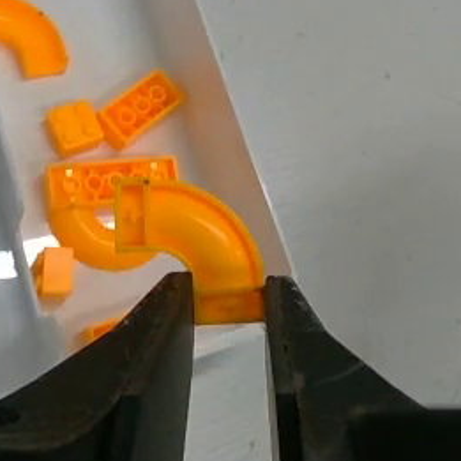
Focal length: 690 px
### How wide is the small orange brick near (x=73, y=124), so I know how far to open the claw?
~1.7 cm

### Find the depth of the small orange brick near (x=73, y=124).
~24.9 cm

